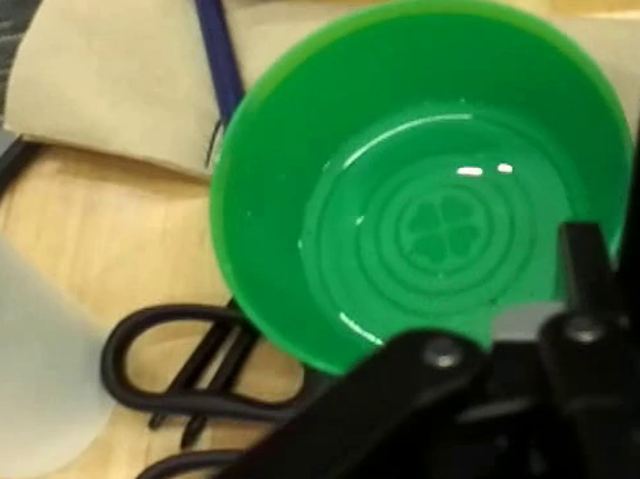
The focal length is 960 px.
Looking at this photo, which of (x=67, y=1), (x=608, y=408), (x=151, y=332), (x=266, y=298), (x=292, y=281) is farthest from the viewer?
(x=67, y=1)

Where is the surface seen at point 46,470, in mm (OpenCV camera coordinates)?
(-82, 71, 322)

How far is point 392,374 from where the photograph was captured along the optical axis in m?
0.115

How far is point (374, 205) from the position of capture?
1.023 feet

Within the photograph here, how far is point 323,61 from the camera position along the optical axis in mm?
293

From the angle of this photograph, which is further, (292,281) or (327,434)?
(292,281)

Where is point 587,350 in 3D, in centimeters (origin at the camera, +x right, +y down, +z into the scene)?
(3.4, 1.4, 11.8)

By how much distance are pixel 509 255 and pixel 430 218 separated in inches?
1.12

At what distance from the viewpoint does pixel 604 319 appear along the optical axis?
0.124 m

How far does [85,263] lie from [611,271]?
0.793ft

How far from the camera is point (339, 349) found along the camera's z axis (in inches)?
10.76

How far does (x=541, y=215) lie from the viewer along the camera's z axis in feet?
0.970

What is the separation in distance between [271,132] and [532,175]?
0.272 feet

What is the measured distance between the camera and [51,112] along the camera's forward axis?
0.351 meters

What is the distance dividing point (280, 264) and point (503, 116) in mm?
86

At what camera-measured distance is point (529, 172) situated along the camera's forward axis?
301 mm

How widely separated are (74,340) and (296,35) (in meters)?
0.135

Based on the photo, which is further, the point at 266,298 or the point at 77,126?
the point at 77,126

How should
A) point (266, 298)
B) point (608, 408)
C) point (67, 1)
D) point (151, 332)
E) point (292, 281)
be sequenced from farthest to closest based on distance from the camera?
point (67, 1)
point (151, 332)
point (292, 281)
point (266, 298)
point (608, 408)

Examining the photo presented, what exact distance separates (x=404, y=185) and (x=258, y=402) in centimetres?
8.1

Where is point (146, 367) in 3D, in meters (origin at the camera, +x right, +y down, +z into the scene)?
(-0.055, 0.041, 0.331)

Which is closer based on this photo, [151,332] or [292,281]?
[292,281]

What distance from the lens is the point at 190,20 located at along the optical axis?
14.55 inches
